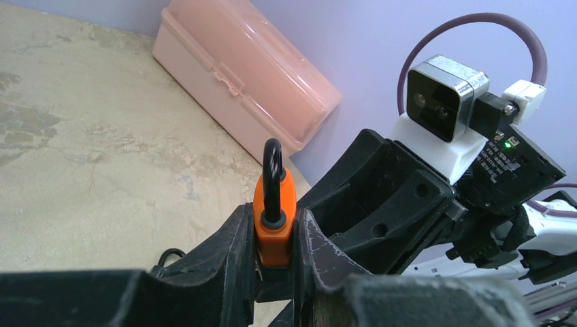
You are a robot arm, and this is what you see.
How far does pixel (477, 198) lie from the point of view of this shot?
0.225 m

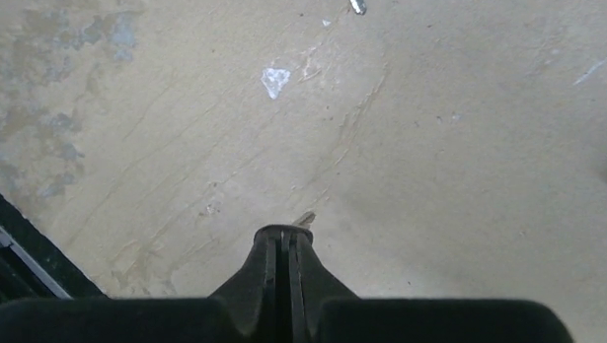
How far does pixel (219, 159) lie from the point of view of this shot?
0.252 m

